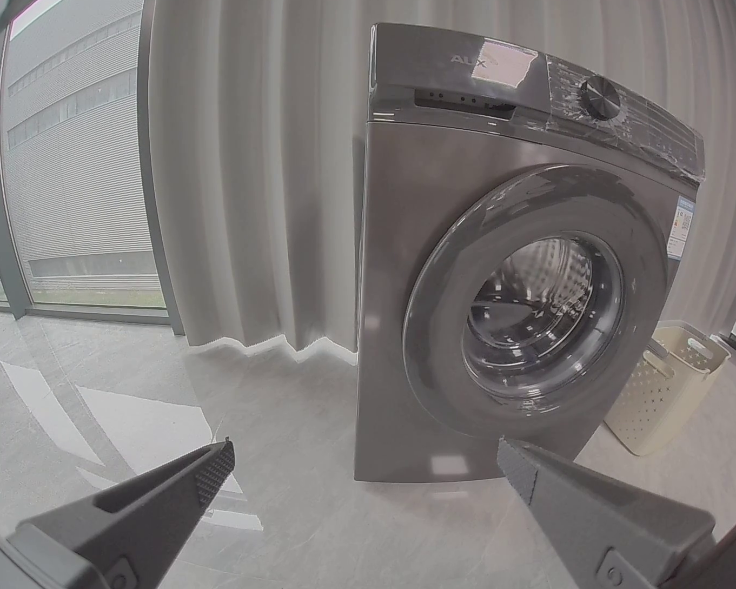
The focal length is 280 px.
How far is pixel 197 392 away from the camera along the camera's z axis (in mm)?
809

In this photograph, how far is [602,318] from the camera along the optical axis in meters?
0.416

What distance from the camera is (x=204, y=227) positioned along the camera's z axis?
2.787 ft

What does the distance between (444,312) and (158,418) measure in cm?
88.6

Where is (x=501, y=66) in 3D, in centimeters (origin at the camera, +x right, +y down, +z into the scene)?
(15.3, -26.1, 25.0)

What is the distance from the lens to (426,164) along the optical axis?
0.306 metres

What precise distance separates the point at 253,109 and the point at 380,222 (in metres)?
0.684

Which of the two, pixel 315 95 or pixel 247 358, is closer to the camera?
pixel 315 95

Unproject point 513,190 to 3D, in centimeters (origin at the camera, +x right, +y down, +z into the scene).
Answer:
(17.3, -12.4, 30.3)

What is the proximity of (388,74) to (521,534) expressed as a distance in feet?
2.808

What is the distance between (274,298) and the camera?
0.993 metres

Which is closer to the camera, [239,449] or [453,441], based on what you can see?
[453,441]

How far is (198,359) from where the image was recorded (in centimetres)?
96.6

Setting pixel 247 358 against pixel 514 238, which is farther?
pixel 247 358

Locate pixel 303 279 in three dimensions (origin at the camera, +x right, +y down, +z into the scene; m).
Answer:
(-0.215, -0.051, 0.916)

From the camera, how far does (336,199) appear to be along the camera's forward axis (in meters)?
0.823

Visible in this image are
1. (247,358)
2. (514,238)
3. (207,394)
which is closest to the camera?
(514,238)

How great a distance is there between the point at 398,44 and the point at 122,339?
1493 millimetres

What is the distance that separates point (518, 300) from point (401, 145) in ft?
1.114

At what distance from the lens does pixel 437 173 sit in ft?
1.018

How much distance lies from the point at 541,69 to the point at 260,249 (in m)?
0.875

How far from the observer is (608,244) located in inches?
13.55

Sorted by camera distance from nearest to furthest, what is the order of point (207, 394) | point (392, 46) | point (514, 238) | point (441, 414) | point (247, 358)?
point (392, 46) → point (514, 238) → point (441, 414) → point (207, 394) → point (247, 358)
